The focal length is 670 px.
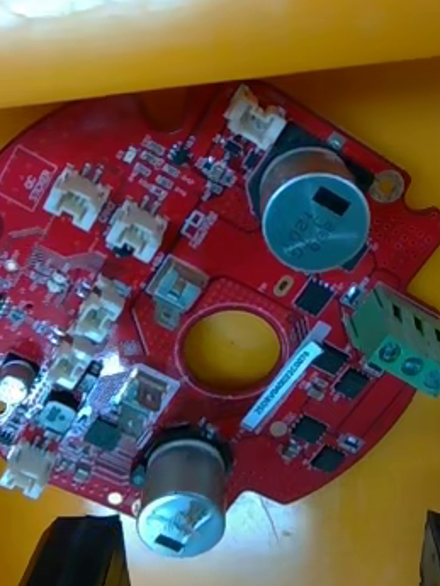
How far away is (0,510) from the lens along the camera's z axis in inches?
6.26

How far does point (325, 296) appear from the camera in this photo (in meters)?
0.121

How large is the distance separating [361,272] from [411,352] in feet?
0.058

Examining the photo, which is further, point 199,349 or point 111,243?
point 199,349

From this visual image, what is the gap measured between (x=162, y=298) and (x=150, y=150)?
0.026 m

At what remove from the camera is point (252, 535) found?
0.154m

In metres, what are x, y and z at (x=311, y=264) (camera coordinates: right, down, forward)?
(0.014, -0.004, 0.100)

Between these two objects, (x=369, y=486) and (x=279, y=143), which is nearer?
(x=279, y=143)

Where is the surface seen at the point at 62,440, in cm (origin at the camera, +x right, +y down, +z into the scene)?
(-3.0, 2.8, 13.7)

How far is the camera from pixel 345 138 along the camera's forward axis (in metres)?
0.108

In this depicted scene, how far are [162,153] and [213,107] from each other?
0.45 inches

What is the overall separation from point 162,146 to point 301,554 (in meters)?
0.098

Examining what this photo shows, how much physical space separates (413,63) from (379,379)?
6.0 centimetres

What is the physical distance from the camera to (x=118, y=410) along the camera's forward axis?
133 mm

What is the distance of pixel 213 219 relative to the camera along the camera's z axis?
0.115m

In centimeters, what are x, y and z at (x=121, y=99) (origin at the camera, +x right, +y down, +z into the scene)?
(-1.6, -3.1, 10.6)

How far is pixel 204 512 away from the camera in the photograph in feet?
0.407

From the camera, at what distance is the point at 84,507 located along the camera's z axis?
6.12 inches

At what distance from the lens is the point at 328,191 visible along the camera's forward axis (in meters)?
0.095

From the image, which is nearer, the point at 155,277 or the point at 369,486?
the point at 155,277

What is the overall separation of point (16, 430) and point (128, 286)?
4.0cm
